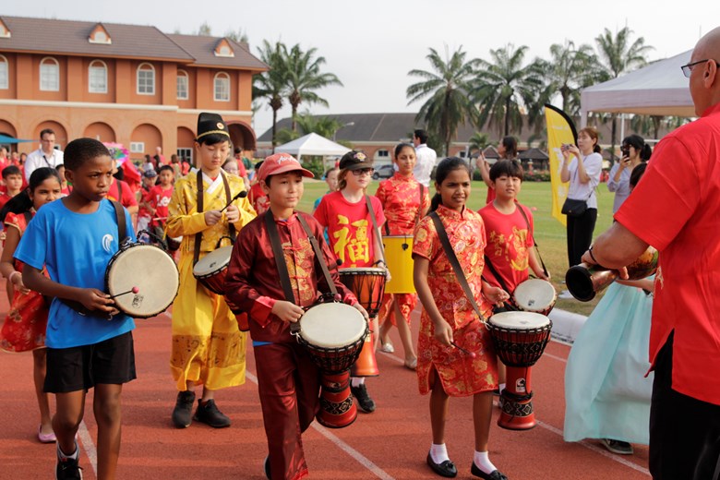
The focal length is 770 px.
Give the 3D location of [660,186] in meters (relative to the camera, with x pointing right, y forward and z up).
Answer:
(1.02, 2.61, 0.18)

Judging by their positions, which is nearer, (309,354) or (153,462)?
(309,354)

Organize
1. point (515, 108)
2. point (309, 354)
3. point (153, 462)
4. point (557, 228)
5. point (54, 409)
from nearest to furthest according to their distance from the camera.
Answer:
point (309, 354)
point (153, 462)
point (54, 409)
point (557, 228)
point (515, 108)

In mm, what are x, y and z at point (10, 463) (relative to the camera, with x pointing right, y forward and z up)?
(-2259, 4984, -1448)

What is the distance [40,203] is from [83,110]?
46948mm

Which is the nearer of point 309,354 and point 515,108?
point 309,354

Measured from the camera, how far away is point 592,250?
9.09 ft

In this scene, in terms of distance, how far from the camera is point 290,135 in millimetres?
67062

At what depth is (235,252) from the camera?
433 cm

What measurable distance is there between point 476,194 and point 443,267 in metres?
33.2

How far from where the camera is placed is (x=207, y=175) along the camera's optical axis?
5.91m

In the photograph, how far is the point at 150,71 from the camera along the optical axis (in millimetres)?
51062

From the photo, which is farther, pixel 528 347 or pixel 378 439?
pixel 378 439

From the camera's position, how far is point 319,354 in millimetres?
4016

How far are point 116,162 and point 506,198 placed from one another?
20.4ft

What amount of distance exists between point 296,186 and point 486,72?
2688 inches

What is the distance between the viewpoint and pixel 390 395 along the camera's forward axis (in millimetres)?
6695

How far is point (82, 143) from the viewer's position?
423 cm

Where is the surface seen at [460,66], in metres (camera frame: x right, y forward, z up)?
(9.02, 69.44, 15.68)

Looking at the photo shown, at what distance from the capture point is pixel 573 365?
5.38m

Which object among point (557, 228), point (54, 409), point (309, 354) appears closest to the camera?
point (309, 354)

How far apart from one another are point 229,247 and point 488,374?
2.01m

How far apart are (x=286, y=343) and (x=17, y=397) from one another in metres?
3.37
